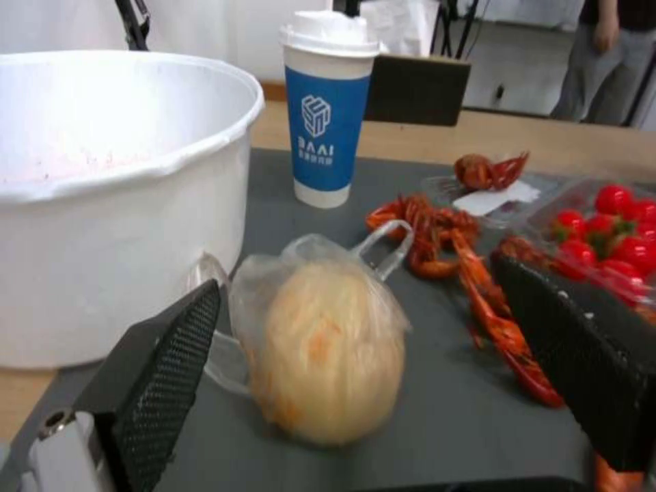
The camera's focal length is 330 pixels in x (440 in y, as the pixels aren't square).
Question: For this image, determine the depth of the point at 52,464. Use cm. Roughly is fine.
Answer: 6 centimeters.

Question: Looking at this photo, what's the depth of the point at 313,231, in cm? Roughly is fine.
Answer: 30 centimeters.

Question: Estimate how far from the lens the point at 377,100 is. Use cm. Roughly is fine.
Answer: 53 centimeters.

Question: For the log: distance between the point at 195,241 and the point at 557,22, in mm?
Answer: 2863 millimeters.

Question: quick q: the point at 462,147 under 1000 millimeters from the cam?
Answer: Yep.

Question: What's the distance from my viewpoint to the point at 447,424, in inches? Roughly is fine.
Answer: 7 inches.

